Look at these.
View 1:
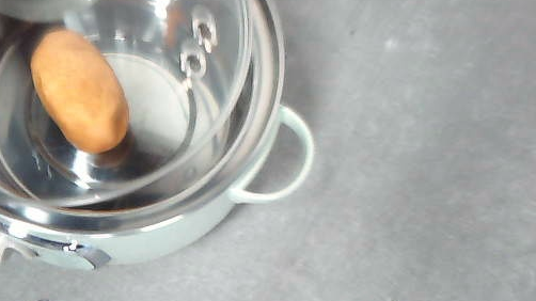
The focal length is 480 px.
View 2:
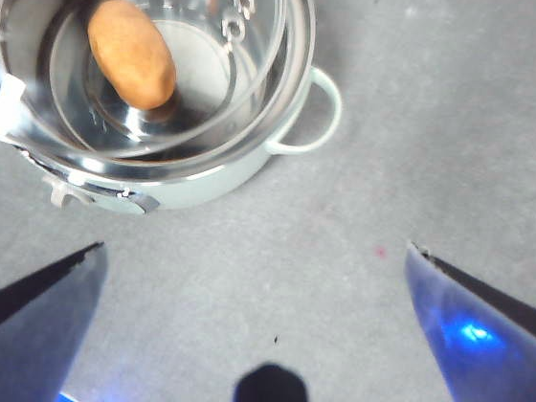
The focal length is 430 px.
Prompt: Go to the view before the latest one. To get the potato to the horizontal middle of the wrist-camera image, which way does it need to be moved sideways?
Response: right

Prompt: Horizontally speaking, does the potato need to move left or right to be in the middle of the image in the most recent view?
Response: right

